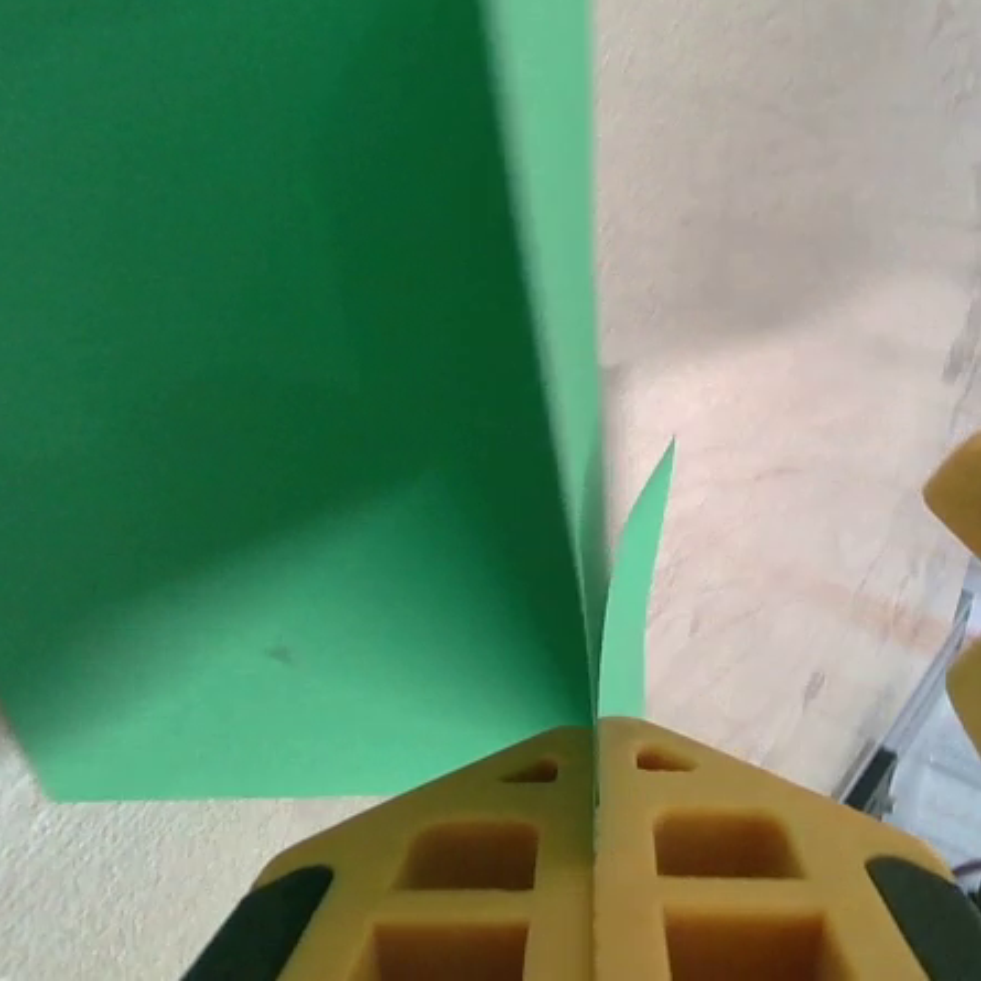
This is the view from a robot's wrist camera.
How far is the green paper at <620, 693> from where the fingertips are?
10.6 centimeters

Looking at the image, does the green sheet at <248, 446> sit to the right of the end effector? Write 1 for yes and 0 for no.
0

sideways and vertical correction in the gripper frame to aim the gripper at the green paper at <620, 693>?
right 0.7 centimeters; down 6.6 centimeters

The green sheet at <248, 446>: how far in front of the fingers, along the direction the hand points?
1.6 centimeters

